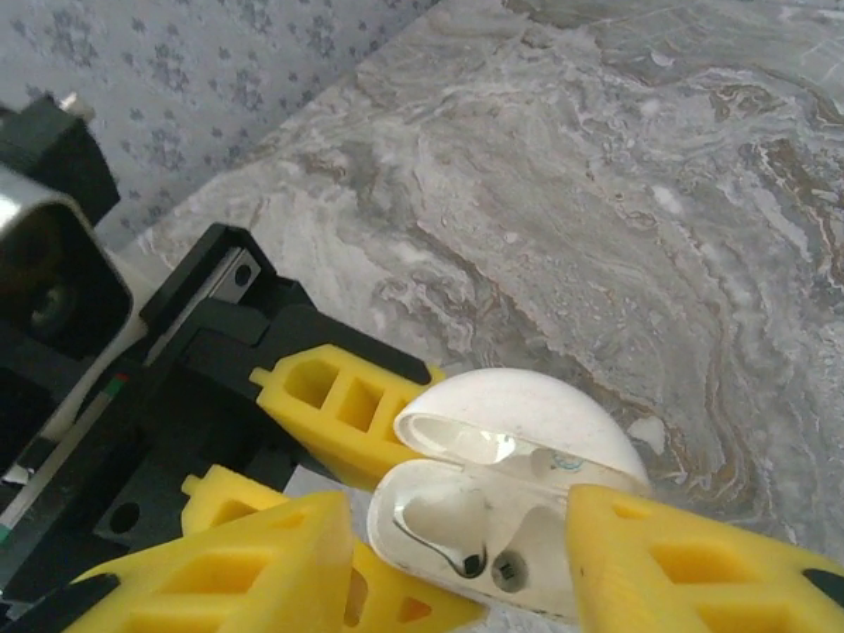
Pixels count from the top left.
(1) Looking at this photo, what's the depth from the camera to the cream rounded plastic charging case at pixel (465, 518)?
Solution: I'd say 10.0 centimeters.
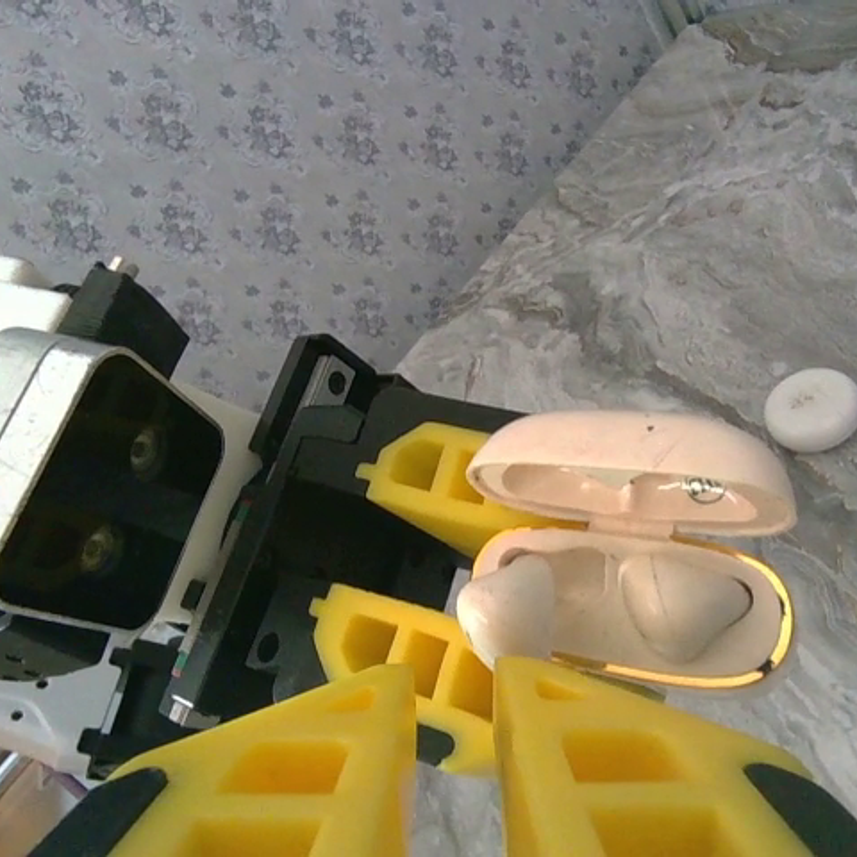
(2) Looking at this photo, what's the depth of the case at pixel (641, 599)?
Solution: I'd say 10.4 centimeters.
